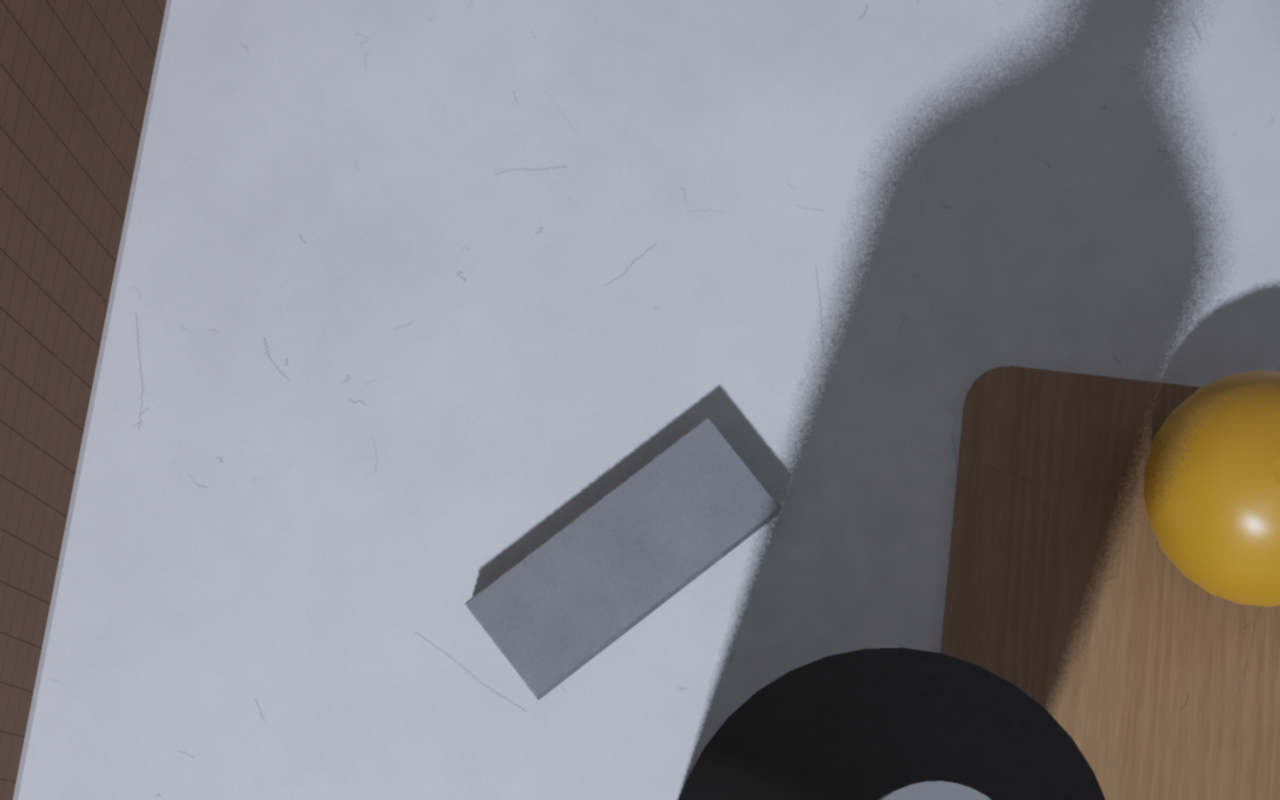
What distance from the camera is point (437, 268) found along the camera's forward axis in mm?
769

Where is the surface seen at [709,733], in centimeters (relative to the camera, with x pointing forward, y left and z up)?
(74.4, -2.0, -9.5)

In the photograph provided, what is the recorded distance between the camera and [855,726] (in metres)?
0.483

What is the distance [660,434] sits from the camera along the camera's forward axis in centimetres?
76.0

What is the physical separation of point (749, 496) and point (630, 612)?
0.047 meters

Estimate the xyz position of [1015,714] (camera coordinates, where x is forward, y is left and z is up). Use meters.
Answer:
(0.501, -0.072, -0.060)

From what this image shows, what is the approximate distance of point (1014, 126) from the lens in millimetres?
776

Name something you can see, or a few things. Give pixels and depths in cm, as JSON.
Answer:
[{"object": "block", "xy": [623, 558], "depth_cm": 73.6}]

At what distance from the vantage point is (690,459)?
0.741 m

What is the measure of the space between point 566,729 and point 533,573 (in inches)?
1.84

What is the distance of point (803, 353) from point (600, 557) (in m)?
0.087

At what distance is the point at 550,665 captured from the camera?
73.1cm

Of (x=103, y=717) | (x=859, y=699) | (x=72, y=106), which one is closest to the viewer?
(x=859, y=699)

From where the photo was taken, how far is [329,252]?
77.0 cm

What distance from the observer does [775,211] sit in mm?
772

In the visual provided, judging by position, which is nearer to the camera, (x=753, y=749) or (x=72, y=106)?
(x=753, y=749)

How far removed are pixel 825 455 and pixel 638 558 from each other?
0.065 m

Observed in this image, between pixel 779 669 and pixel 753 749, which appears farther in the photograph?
pixel 779 669
